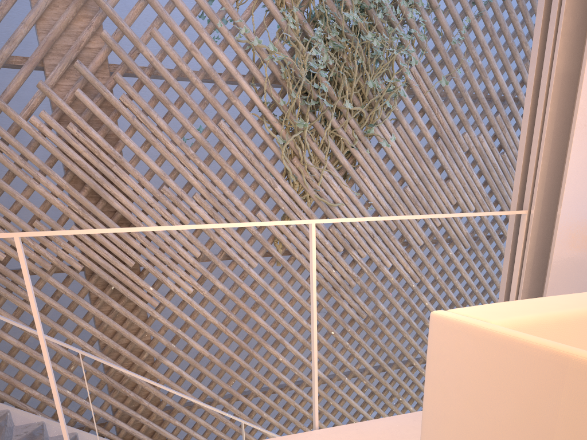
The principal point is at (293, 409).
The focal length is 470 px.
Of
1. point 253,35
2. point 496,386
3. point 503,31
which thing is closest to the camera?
point 496,386

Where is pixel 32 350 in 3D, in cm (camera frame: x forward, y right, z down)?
(211, -117, -26)

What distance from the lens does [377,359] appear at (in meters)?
2.96

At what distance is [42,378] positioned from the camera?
7.11ft

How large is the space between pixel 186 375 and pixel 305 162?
1218mm

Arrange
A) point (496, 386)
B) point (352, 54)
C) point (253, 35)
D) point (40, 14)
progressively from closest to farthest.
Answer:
1. point (496, 386)
2. point (40, 14)
3. point (253, 35)
4. point (352, 54)

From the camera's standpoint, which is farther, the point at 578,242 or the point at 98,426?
the point at 98,426

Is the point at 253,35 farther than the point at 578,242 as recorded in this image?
Yes

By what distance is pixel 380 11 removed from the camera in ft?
7.61

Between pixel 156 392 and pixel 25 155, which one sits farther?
pixel 156 392

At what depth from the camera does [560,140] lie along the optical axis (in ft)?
3.60

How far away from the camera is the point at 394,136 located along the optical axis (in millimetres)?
2251

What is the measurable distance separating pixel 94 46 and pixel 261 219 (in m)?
0.94

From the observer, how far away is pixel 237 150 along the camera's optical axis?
7.21 feet

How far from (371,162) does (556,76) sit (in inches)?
62.2

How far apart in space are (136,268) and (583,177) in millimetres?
1855

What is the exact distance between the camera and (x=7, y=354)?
6.84ft

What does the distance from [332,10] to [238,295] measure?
2.05 meters

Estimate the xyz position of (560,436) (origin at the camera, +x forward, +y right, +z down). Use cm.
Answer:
(55, 31, 3)

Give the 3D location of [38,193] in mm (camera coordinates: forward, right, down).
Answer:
(3206, -1736, -1467)

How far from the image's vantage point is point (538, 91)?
1099 mm

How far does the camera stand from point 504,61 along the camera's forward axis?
8.67 feet

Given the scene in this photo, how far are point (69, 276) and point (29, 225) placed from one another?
0.83ft
